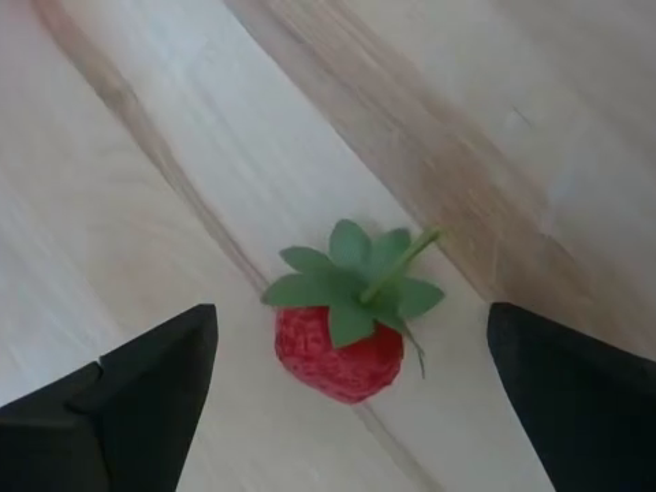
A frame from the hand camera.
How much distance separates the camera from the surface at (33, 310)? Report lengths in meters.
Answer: About 0.15 m.
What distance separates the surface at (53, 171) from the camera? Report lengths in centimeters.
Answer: About 15 cm.
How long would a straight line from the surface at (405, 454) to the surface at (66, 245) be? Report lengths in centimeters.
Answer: About 13 cm.
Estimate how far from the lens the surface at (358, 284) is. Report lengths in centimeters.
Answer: About 11 cm.
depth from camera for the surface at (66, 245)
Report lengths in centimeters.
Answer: About 15 cm.
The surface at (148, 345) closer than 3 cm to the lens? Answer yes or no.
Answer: No.
